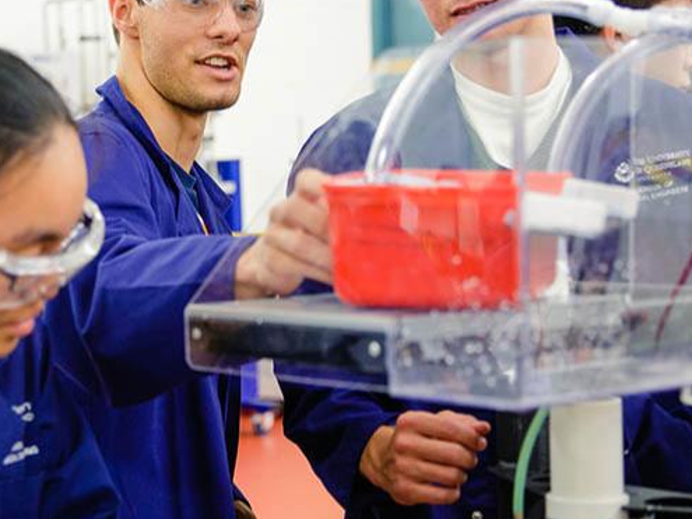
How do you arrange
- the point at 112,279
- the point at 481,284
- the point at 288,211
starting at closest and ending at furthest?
the point at 481,284 < the point at 288,211 < the point at 112,279

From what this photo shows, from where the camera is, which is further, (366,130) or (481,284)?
(366,130)

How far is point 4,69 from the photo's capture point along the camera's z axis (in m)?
1.28

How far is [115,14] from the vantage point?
205 centimetres

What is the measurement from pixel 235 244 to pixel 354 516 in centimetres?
58

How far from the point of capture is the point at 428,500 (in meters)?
1.67

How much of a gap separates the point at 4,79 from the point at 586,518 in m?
0.59

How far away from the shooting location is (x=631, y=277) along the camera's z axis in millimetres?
1192

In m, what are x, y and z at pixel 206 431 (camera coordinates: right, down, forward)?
(-0.17, 0.21, 1.83)

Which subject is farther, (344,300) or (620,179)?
(620,179)

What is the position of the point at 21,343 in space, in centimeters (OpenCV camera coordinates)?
(-32, 8, 148)

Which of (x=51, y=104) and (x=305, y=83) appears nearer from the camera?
(x=51, y=104)

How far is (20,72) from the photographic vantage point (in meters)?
1.29

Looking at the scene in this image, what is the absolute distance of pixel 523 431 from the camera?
1.33m

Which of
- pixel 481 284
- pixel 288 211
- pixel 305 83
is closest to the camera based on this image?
pixel 481 284

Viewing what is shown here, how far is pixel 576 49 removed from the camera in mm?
1594

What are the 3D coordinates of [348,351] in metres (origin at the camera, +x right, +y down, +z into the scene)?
(0.00, 0.06, 1.06)

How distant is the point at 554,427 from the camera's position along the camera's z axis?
1.18 metres

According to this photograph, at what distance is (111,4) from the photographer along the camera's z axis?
6.92 feet

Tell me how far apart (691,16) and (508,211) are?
0.26 metres

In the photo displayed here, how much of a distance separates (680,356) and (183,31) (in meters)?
1.01

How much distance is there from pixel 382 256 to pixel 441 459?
0.61 metres

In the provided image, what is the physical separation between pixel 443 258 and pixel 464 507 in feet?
2.54
